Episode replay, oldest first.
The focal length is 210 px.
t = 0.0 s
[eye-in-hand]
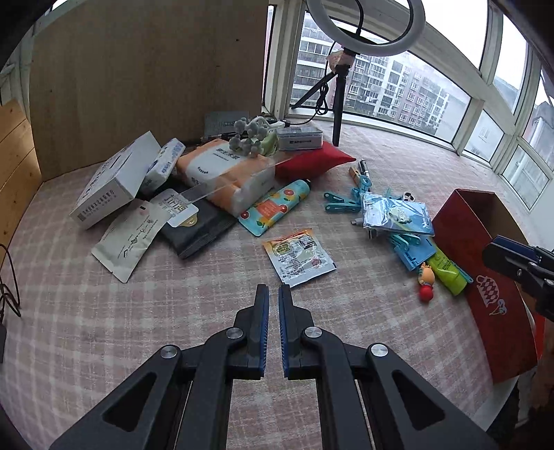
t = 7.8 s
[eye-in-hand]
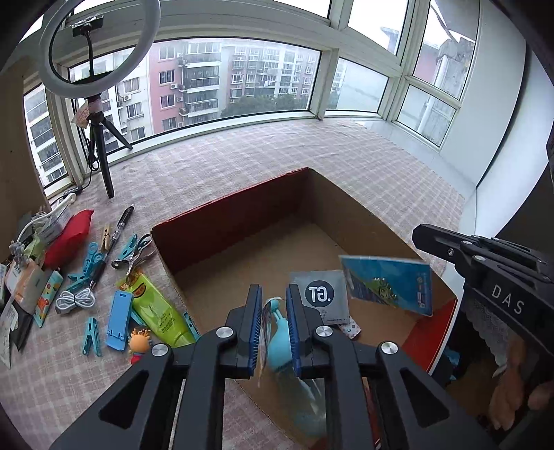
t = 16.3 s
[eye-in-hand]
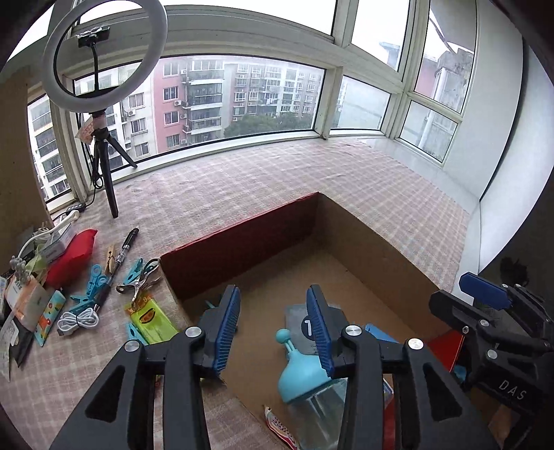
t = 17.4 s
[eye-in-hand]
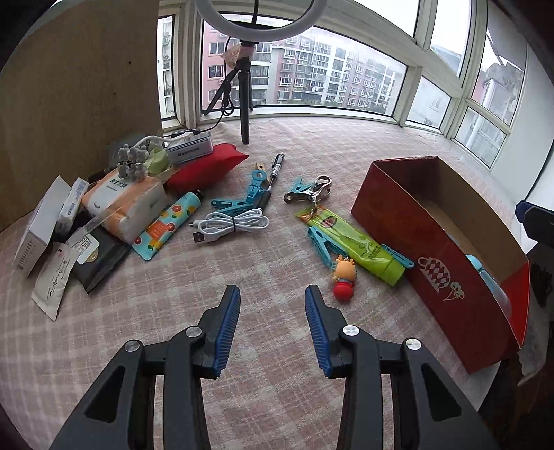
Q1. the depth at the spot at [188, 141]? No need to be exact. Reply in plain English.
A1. The distance between the lens and the spot at [188, 141] is 258 mm.

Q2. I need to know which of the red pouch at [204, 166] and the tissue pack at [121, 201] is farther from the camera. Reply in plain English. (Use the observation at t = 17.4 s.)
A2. Seen from the camera, of the red pouch at [204, 166] and the tissue pack at [121, 201] the further one is the red pouch.

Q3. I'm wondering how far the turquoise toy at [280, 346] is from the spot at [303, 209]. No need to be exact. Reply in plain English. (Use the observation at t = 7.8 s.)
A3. Taking depth into account, the spot at [303, 209] and the turquoise toy at [280, 346] are 248 mm apart.

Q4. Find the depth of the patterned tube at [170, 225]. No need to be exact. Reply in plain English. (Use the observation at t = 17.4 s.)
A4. The depth of the patterned tube at [170, 225] is 230 mm.

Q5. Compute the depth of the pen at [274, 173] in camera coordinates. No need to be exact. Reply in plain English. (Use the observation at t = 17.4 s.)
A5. The range from the camera to the pen at [274, 173] is 321 mm.

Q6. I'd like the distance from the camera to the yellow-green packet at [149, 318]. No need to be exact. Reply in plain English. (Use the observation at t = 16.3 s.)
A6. From the look of it, the yellow-green packet at [149, 318] is 224 mm from the camera.

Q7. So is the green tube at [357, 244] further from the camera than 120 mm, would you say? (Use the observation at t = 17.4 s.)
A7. Yes.

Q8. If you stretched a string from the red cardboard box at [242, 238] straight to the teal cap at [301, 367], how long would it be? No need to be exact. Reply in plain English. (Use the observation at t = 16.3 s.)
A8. The vector from the red cardboard box at [242, 238] to the teal cap at [301, 367] has a length of 164 mm.

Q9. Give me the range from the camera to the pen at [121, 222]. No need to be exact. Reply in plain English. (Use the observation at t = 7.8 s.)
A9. The pen at [121, 222] sits 301 mm from the camera.

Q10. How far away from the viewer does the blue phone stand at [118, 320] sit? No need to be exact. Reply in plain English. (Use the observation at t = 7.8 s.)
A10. The depth of the blue phone stand at [118, 320] is 195 mm.

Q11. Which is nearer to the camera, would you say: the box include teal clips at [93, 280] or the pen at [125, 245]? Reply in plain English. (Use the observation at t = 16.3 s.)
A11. In the comparison between the box include teal clips at [93, 280] and the pen at [125, 245], the closer to the camera is the box include teal clips.

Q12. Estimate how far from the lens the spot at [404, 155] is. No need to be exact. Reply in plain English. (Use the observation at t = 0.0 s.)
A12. The camera sees the spot at [404, 155] at a depth of 464 mm.

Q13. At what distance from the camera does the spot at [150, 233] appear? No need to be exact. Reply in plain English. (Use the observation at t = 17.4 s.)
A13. The z-distance from the camera to the spot at [150, 233] is 224 mm.

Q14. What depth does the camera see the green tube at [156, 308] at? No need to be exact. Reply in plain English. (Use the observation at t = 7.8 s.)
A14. Looking through the camera, the green tube at [156, 308] is about 222 mm away.

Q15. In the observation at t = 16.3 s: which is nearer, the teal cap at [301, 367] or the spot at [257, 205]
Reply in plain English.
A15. Of the two, the teal cap at [301, 367] and the spot at [257, 205], the one nearest the camera is the teal cap at [301, 367].

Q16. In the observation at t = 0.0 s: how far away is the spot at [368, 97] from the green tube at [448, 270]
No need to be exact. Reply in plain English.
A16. In the real scene, the green tube at [448, 270] and the spot at [368, 97] are separated by 1069 mm, point to point.

